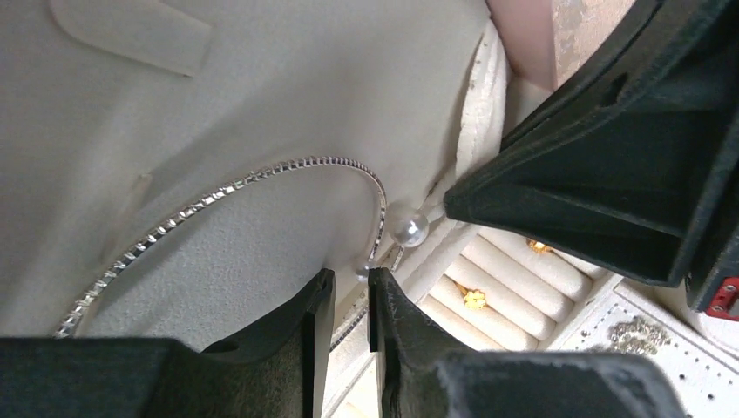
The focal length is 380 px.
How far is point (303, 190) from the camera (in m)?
0.12
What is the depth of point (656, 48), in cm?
7.8
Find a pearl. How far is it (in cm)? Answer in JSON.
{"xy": [406, 219], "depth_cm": 16.0}
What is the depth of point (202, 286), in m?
0.11
